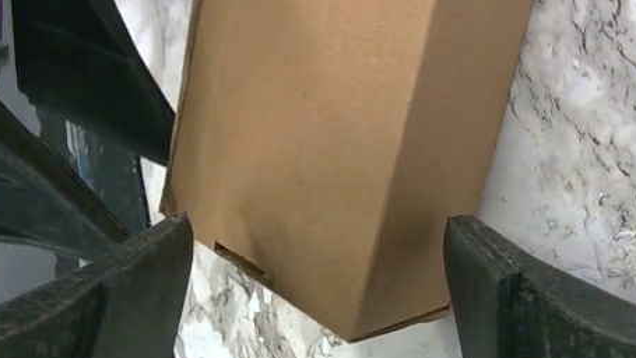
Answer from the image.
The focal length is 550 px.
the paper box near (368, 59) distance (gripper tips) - 46 mm
